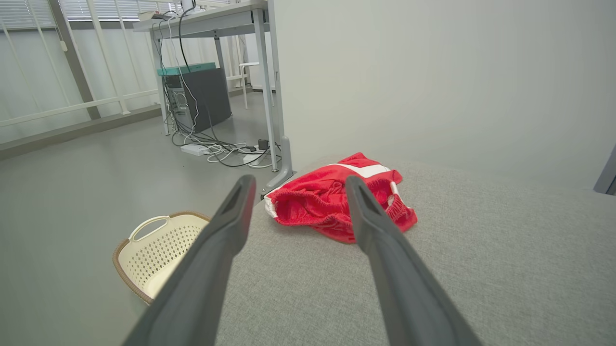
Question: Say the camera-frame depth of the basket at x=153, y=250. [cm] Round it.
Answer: 71 cm

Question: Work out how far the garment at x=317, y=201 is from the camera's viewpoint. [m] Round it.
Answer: 0.30 m

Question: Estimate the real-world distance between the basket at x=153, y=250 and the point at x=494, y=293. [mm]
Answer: 834 mm

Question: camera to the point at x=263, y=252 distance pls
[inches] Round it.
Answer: 11 in

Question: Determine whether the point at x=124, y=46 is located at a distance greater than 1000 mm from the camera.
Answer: Yes

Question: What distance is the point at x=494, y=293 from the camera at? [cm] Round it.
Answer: 22 cm

